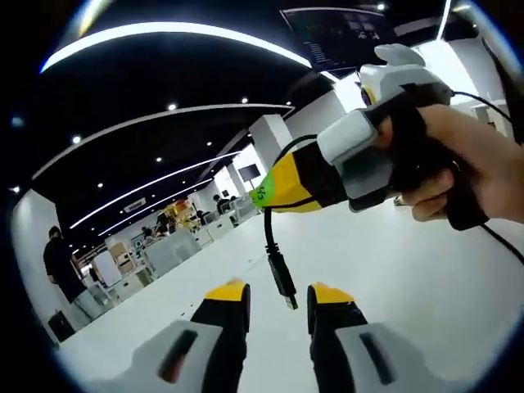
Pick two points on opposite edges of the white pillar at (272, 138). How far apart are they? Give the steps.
Physical size ~ 102.0 cm
Edges: (254, 148), (288, 131)
Size in pixels = sqrt((288 - 254)**2 + (148 - 131)**2) = 38 px
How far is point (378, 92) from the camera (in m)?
0.091
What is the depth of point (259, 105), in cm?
350.7
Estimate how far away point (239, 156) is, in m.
5.849
